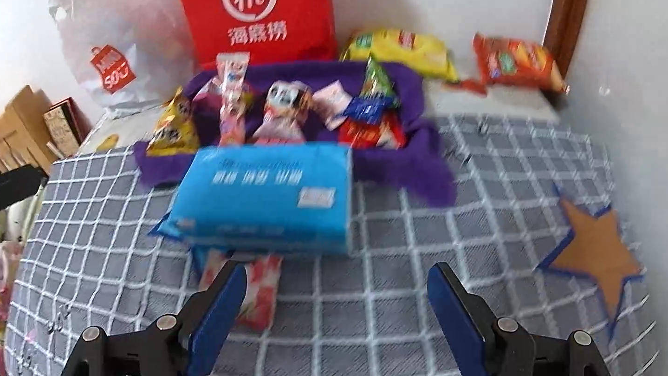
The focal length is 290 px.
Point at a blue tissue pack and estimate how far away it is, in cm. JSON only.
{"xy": [250, 198], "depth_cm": 21.9}
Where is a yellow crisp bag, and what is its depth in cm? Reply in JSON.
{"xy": [418, 51], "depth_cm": 41.3}
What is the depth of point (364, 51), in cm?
40.8
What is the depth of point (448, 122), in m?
0.343
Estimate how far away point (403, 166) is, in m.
0.270
